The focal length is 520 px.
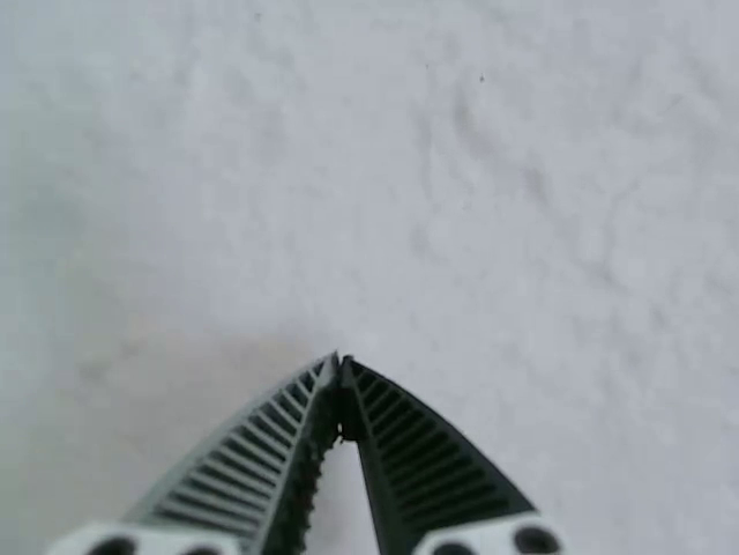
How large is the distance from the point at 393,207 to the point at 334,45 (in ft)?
0.197

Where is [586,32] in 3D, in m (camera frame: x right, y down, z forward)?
(0.072, -0.082, 0.173)

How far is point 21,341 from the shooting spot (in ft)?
0.580

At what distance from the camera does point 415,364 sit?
0.168m

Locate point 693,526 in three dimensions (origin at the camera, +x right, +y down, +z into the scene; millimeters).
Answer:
(98, 74, 158)

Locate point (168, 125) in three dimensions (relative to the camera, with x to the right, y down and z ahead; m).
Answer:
(-0.070, -0.054, 0.181)

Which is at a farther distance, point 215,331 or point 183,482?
point 215,331

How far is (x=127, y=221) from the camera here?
178 mm

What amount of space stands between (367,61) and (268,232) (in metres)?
0.067

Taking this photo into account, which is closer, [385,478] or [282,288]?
[385,478]

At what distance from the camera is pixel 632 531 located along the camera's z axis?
0.519ft

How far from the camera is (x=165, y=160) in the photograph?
18.0 cm

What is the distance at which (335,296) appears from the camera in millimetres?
171

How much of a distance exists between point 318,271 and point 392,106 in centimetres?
6.1

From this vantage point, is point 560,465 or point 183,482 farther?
point 560,465

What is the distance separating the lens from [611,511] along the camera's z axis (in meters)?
0.160

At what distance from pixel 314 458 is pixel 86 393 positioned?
11.0cm

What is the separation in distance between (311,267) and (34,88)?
0.397ft

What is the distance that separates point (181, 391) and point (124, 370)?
0.021 m

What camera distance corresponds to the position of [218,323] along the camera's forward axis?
17.2 cm

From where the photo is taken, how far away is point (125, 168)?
181 mm
